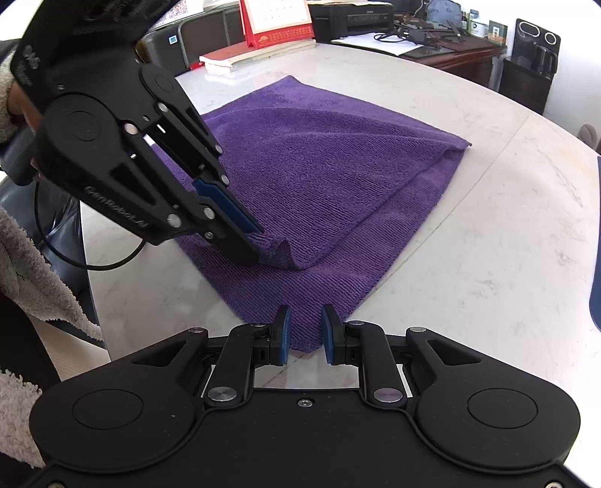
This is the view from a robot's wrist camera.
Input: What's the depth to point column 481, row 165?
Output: Measured from the camera, point column 481, row 165 is 278 millimetres away.
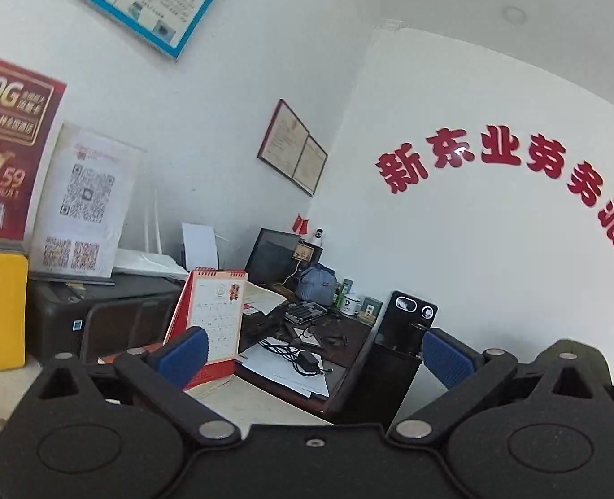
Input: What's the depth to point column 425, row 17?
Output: Measured from the camera, point column 425, row 17 is 2011 millimetres away.
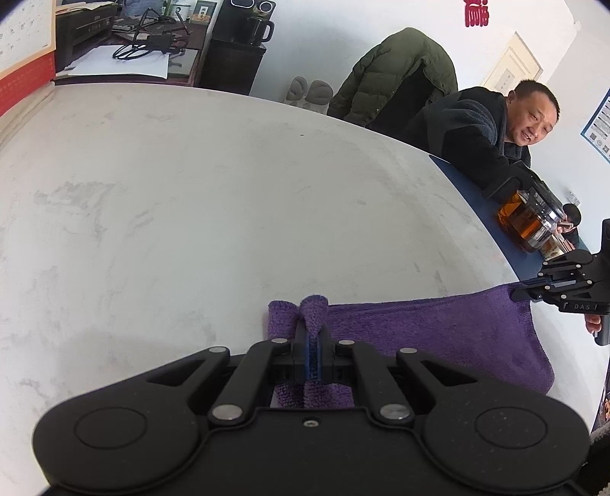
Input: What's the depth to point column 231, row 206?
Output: Measured from the camera, point column 231, row 206 is 225 millimetres away.
